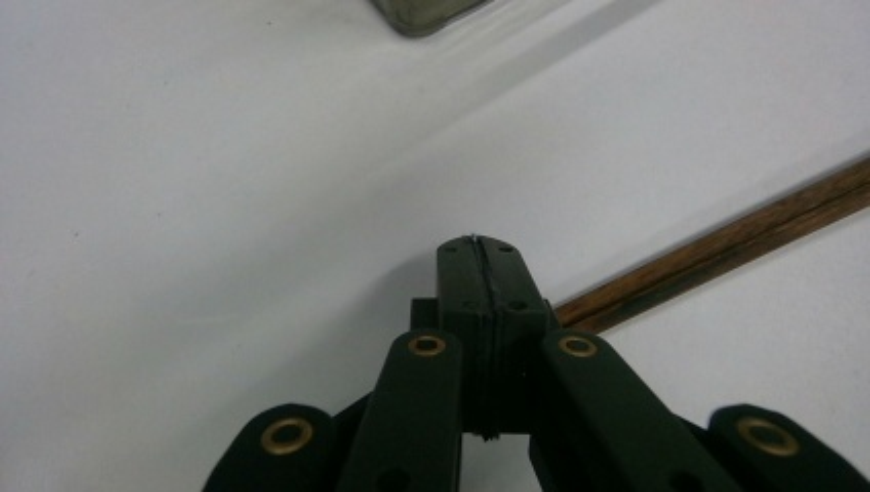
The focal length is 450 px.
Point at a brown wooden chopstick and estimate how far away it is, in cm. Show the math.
Pixel: (825, 199)
Edges: (711, 232), (730, 269)
Apparent span = sqrt((730 - 711)^2 + (269 - 232)^2) = 42 px
Physical span ≈ 1.1 cm
Depth = focal length * physical span / apparent span = 450 * 1.1 / 42 = 11.8 cm
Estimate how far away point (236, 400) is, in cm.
11.1
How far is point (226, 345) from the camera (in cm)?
11.5
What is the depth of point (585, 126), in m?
0.13
